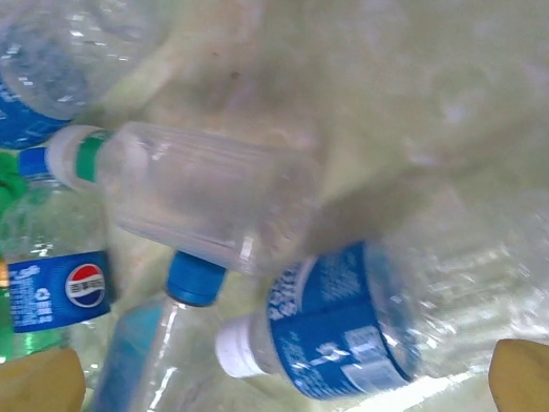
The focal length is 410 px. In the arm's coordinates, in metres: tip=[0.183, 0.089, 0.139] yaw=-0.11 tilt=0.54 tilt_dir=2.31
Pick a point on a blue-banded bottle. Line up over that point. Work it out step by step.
Blue-banded bottle: pixel (359, 311)
Going straight down, the gripper lands at: (362, 282)
Error right in the image ~ 0.000 m
Error up in the image ~ -0.010 m
Image right, in the arm's axes = (cos(yaw), sin(yaw)) = (cos(-0.11), sin(-0.11)) = (0.994, -0.110)
Image up, in the arm's axes = (-sin(yaw), cos(yaw)) = (0.110, 0.994)
Move = error right * image right + error up * image up = 0.000 * (0.994, -0.110) + (-0.010) * (0.110, 0.994) = (-0.001, -0.010) m
Goal = tip + move = (0.183, 0.089) + (-0.001, -0.010) = (0.182, 0.079) m
Length of the move = sqrt((-0.001)**2 + (-0.010)**2) = 0.010 m
Already lined up (within 0.02 m)? 0.010 < 0.02, so yes
